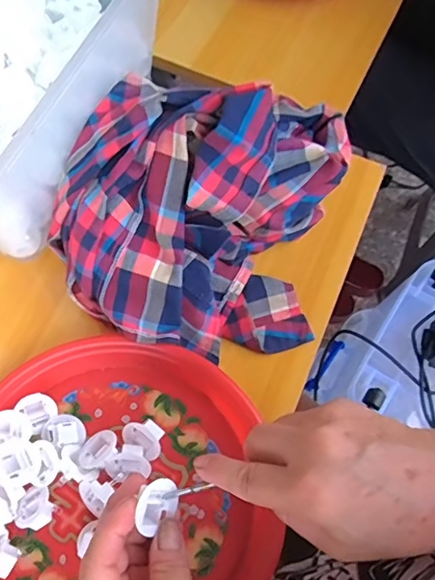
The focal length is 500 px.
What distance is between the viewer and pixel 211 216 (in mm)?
396

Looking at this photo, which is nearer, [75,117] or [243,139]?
[243,139]

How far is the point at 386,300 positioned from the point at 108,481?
775 millimetres

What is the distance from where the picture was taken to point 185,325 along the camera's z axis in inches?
15.76

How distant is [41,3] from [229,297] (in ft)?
0.971

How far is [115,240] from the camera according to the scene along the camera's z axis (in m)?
0.385

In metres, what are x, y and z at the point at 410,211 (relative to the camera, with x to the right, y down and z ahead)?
(0.404, -0.158, 1.110)

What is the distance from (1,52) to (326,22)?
1.092 ft

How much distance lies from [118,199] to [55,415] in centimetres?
17.3

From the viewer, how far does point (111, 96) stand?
421 millimetres

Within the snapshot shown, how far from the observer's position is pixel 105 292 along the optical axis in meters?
0.384

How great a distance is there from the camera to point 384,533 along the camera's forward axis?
22.5 cm

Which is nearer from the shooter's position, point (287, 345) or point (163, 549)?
point (163, 549)

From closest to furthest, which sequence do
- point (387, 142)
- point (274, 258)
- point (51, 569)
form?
1. point (51, 569)
2. point (274, 258)
3. point (387, 142)

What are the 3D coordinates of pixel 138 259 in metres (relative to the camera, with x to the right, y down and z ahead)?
(-0.061, -0.022, 0.385)

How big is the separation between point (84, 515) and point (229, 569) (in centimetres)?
11.3

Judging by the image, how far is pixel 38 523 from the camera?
0.329 metres

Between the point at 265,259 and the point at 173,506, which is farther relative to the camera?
the point at 265,259

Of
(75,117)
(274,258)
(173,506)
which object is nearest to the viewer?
(173,506)

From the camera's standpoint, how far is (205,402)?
0.390 m

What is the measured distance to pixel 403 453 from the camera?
24.4 centimetres

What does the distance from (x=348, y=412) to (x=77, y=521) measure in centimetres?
21.7

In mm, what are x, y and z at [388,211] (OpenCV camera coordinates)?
(363, -160, 1125)
